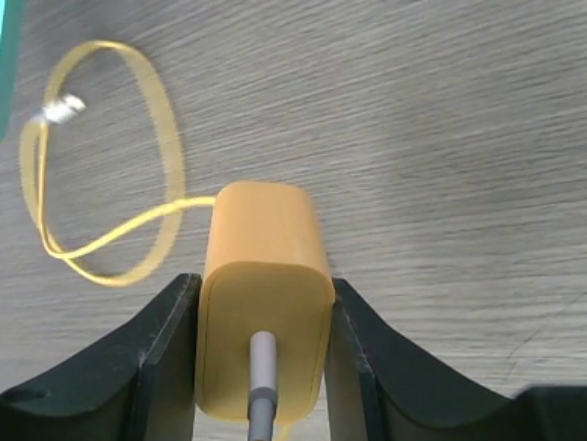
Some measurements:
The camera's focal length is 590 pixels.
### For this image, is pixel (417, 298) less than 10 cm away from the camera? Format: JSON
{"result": false}

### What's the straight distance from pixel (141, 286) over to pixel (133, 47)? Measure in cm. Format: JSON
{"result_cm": 13.0}

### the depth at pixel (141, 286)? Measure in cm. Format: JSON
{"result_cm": 33.2}

